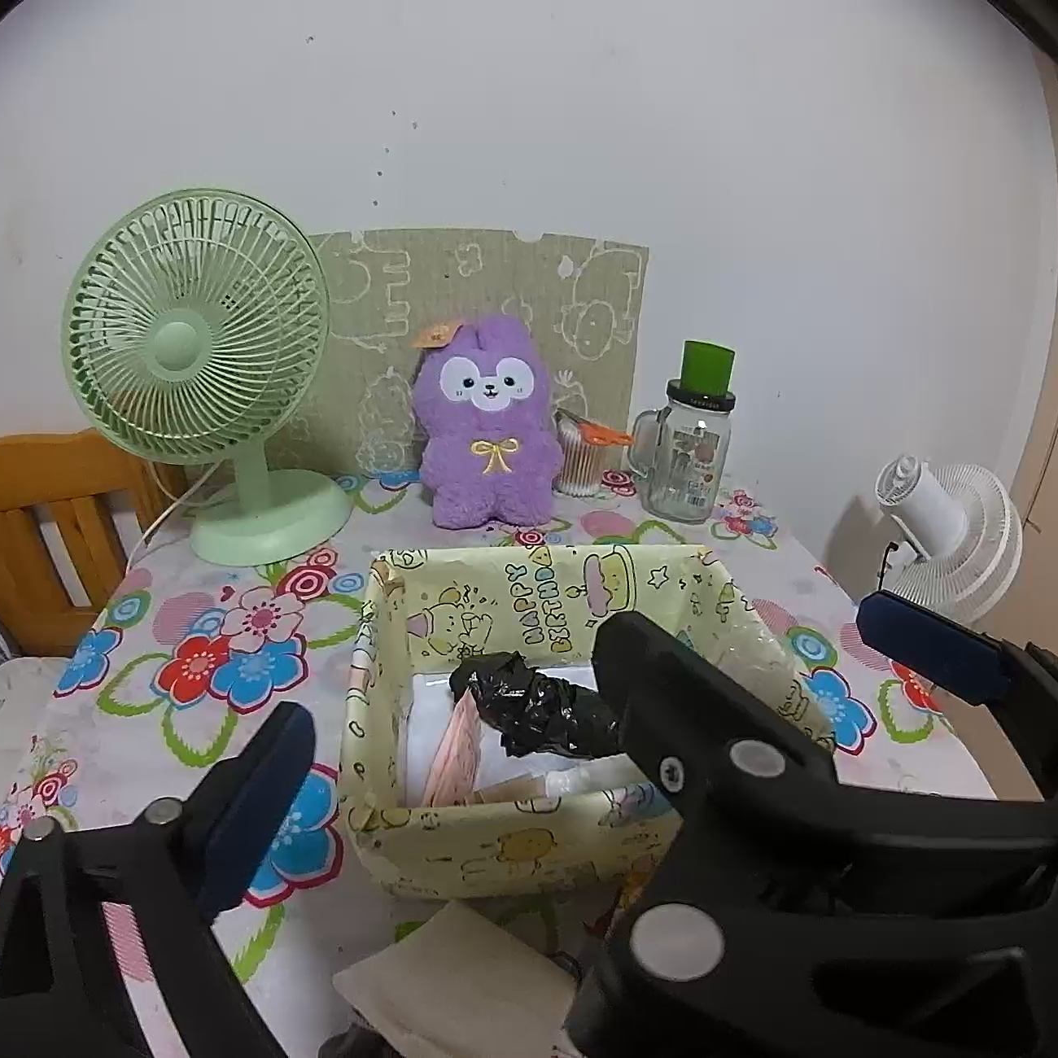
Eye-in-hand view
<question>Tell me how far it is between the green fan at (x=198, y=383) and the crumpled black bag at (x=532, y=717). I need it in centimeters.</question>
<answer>30.9</answer>
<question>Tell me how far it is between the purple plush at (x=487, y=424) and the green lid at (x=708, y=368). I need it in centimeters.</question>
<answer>22.1</answer>
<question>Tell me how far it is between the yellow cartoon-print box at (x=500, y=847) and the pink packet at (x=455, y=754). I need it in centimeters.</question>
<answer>7.5</answer>
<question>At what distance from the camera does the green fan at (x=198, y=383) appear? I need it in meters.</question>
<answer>0.284</answer>
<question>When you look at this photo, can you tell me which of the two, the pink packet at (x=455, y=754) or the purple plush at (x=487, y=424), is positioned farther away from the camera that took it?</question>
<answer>purple plush</answer>
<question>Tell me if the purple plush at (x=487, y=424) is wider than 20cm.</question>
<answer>no</answer>
